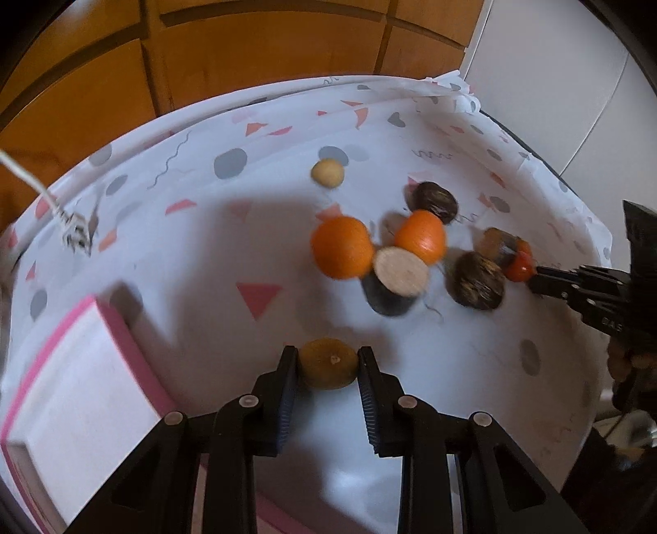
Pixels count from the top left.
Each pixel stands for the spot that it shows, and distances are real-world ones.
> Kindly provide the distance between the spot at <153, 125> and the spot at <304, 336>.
approx. 28.4 cm
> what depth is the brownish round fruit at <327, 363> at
approx. 10.8 cm
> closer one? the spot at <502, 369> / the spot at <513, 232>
the spot at <502, 369>
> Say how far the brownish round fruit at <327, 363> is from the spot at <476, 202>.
approx. 24.4 cm
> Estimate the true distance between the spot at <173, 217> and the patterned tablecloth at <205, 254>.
approx. 4.3 cm
